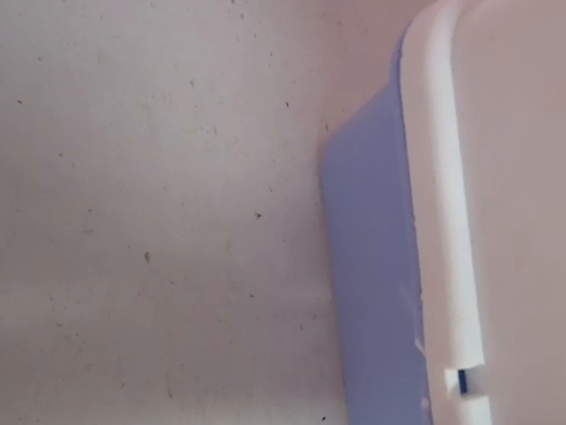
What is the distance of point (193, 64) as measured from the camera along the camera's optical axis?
0.189 m

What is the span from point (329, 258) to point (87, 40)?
9.2 cm

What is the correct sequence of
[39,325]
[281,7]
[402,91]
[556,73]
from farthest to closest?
[281,7] > [39,325] > [402,91] > [556,73]

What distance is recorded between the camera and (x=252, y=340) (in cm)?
17.6

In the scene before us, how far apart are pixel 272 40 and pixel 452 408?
5.70 inches

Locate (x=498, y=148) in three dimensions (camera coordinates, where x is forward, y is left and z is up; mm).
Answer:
(98, -44, 13)

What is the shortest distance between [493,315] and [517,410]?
1.9cm

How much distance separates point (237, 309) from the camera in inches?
6.96

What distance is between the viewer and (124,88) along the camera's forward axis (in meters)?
0.180

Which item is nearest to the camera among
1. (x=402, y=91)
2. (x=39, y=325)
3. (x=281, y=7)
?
(x=402, y=91)

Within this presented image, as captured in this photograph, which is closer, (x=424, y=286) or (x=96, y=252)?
(x=424, y=286)

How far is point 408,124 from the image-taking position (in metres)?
0.113

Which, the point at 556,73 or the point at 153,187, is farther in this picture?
the point at 153,187

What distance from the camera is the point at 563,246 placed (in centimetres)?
8.4

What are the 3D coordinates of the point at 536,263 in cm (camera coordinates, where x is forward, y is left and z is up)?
(8.9, -4.8, -0.9)

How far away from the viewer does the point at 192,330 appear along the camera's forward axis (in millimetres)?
171

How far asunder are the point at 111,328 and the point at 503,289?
115mm

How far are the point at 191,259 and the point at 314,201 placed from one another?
47mm

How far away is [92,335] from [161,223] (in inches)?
1.39

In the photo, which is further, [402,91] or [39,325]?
[39,325]

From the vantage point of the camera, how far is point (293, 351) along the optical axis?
7.07 inches

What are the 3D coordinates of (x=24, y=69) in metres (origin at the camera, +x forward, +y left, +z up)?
(0.172, 0.064, 0.034)

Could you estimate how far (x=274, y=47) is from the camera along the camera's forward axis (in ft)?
0.658
